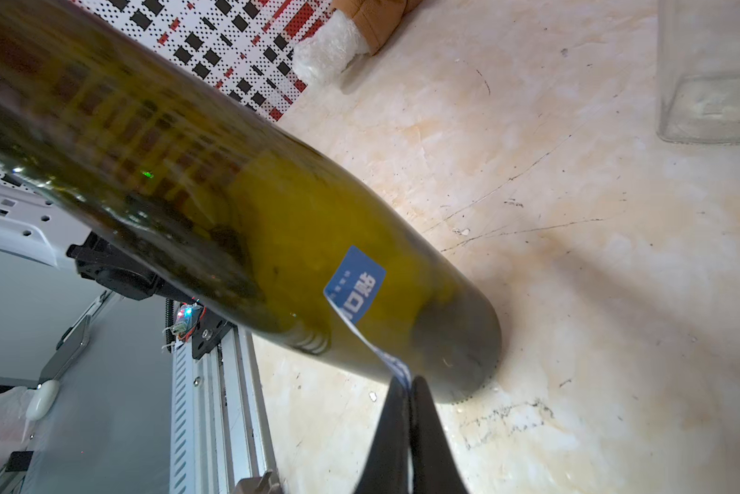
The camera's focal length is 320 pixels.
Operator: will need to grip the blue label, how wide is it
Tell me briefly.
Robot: Edge to edge, the blue label spans 1.8 centimetres.
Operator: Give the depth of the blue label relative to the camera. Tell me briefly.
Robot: Along the camera's viewing axis, the blue label is 11.4 centimetres out.
